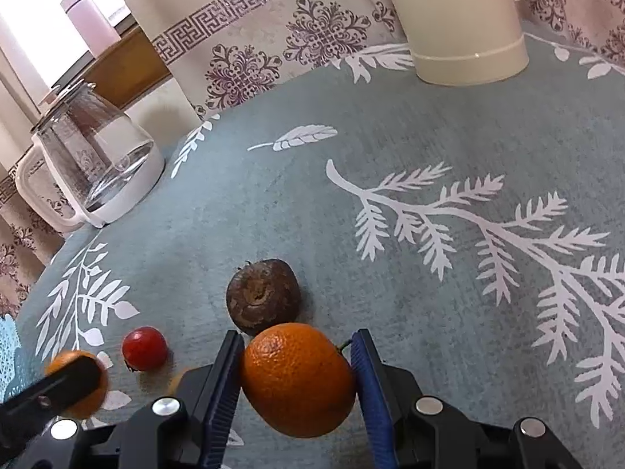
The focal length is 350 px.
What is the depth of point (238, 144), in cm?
39.1
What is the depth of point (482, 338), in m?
0.127
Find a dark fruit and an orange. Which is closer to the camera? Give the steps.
Dark fruit: pixel (264, 294), depth ≈ 18.0 cm
Orange: pixel (299, 382), depth ≈ 9.7 cm
Comparison: 9.7 < 18.0
Closer to the camera: orange
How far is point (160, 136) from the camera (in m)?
0.648
